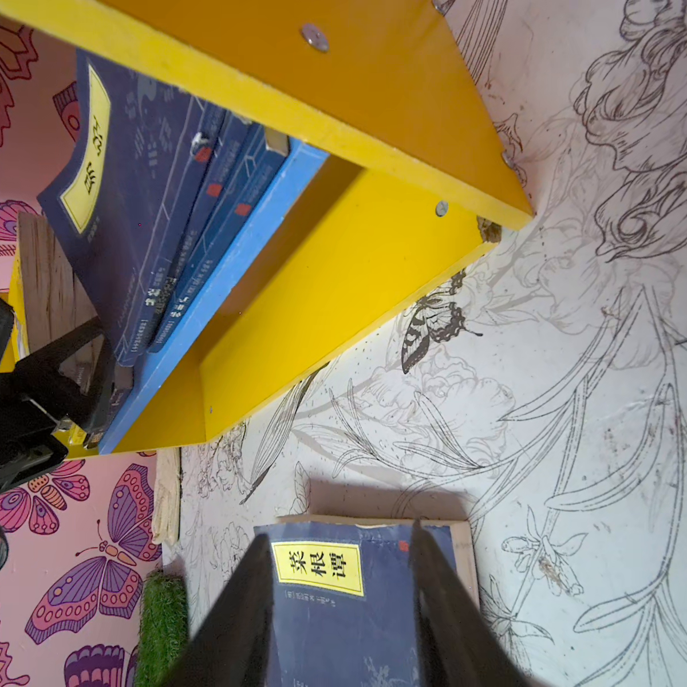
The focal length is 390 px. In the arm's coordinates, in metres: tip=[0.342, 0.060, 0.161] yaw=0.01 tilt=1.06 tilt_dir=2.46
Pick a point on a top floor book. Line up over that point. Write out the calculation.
Top floor book: at (335, 600)
Going straight down, the gripper lands at: (589, 471)
Error right in the picture: about -0.160 m
Error up in the picture: about -0.105 m
Picture right, in the arm's axes = (cos(yaw), sin(yaw)) = (cos(0.01), sin(0.01)) = (1.000, 0.010)
Picture up, in the arm's axes = (-sin(yaw), cos(yaw)) = (-0.010, 1.000)
Move = error right * picture right + error up * picture up = -0.160 * (1.000, 0.010) + (-0.105) * (-0.010, 1.000) = (-0.159, -0.107) m
Goal = tip + move = (0.342, 0.060) + (-0.159, -0.107) = (0.183, -0.047) m
Distance to move = sqrt((-0.159)^2 + (-0.107)^2) = 0.192 m
Lined up already (within 0.02 m)? 0.192 >= 0.02, so no
